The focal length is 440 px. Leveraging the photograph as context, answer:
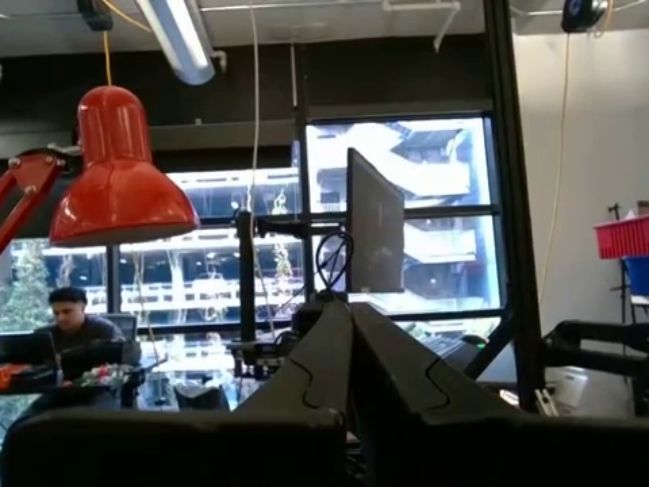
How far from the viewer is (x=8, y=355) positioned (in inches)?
80.47

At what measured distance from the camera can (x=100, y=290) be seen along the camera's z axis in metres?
3.291

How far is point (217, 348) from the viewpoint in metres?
3.360

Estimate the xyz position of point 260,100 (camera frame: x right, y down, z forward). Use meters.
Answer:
(-0.509, -1.117, 3.406)

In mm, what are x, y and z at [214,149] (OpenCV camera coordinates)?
(-863, -731, 3359)

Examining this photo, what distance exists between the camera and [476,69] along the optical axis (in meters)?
3.544

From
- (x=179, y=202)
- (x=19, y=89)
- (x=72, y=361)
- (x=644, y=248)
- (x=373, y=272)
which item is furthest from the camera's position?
(x=19, y=89)

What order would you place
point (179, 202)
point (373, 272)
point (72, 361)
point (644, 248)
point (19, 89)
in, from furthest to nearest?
point (19, 89)
point (644, 248)
point (72, 361)
point (373, 272)
point (179, 202)

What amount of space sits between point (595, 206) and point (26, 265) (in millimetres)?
4366

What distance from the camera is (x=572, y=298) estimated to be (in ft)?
10.515

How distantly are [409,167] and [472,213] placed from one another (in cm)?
61.8

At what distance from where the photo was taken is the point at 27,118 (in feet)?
10.362

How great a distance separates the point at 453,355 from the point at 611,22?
11.273ft

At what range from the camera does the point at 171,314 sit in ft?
11.046

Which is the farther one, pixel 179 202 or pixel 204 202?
pixel 204 202

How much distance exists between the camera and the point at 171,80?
335.4 centimetres

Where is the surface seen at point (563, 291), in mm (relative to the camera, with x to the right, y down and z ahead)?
(1683, 341, 3209)

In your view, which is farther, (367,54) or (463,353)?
(367,54)

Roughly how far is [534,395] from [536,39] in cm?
342.0

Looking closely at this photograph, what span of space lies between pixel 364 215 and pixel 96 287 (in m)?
2.833

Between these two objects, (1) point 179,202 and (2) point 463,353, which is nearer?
(1) point 179,202

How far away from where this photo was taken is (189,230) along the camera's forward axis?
0.378m

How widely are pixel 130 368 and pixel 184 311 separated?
1.379m
